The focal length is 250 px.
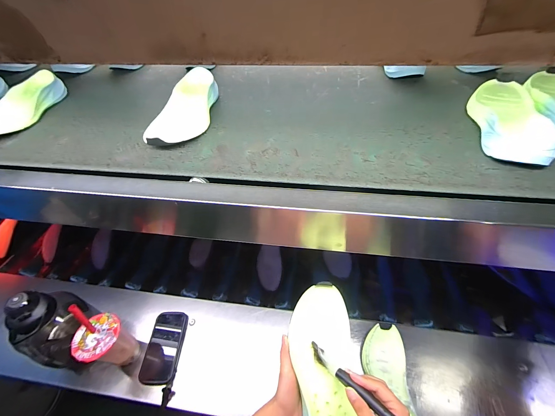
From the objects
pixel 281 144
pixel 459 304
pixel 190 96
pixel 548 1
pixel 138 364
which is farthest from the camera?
pixel 459 304

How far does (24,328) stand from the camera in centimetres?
48.6

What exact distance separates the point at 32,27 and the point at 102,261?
3.042 feet

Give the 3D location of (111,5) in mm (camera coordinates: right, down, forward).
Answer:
(-74, -90, 113)

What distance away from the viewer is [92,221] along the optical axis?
2.163ft

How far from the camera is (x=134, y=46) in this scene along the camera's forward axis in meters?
0.122

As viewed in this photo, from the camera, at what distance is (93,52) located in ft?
0.416

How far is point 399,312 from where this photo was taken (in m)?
0.777

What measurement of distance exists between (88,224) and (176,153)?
1.275ft

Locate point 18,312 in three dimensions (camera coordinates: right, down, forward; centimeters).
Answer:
(-50.4, 20.3, 49.2)

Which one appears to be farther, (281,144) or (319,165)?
(281,144)

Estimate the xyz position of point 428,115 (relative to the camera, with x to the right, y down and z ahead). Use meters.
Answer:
(0.308, -0.190, 0.517)

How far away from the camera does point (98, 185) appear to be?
0.407m

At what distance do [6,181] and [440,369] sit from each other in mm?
962

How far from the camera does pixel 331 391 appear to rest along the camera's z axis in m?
0.397

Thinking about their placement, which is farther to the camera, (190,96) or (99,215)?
(99,215)

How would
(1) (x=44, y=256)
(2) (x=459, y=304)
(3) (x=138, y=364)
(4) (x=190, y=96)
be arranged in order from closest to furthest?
(4) (x=190, y=96) → (3) (x=138, y=364) → (2) (x=459, y=304) → (1) (x=44, y=256)

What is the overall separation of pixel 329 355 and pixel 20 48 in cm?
48.0

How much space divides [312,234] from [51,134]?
23.91 inches

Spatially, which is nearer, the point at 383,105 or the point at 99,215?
the point at 383,105

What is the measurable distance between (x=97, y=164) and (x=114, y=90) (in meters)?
0.364

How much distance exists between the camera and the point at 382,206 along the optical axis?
34.6 centimetres

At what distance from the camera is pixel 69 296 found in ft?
1.953
